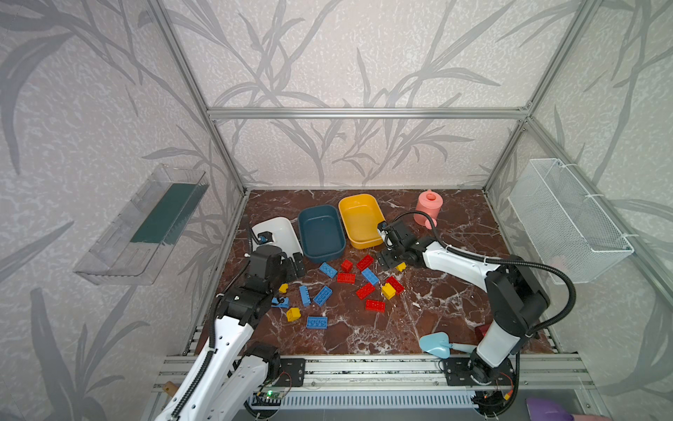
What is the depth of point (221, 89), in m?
0.91
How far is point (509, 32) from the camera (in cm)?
78.7
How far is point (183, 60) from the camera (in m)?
0.81
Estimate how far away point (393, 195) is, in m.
1.21
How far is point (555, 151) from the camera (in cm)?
82.8
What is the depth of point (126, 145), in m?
0.65
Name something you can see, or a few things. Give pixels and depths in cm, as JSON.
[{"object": "small red lego brick", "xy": [347, 265], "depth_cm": 93.8}, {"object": "red lego brick", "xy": [364, 262], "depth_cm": 96.7}, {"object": "red lego brick", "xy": [374, 306], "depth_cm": 86.1}, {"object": "red lego brick", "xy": [365, 291], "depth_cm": 89.1}, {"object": "white wire basket", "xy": [582, 248], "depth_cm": 62.2}, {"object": "blue lego brick upright", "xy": [304, 290], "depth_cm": 88.9}]
